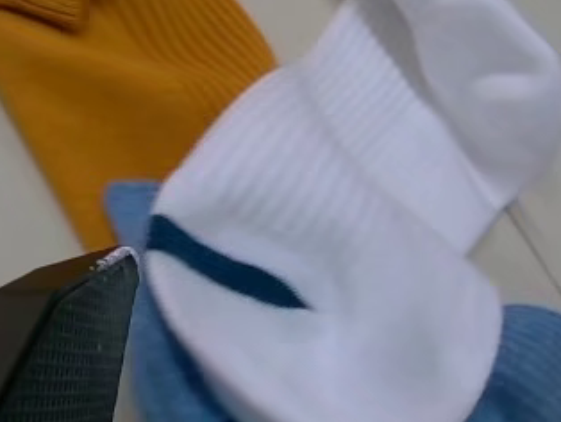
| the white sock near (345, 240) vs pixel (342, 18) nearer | white sock near (345, 240) |
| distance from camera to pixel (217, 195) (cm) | 14 |
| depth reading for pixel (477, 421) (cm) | 15 |
